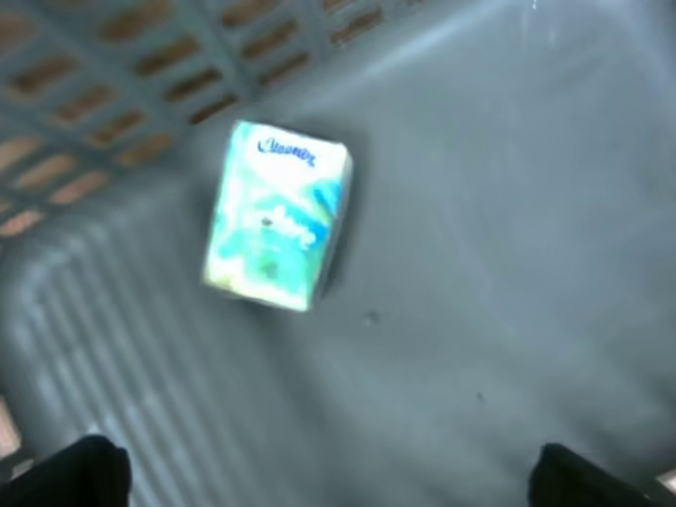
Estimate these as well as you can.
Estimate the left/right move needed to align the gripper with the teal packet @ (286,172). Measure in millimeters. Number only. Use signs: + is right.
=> -16
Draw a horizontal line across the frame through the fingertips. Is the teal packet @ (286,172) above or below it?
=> above
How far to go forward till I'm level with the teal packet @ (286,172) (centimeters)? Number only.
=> 14.7
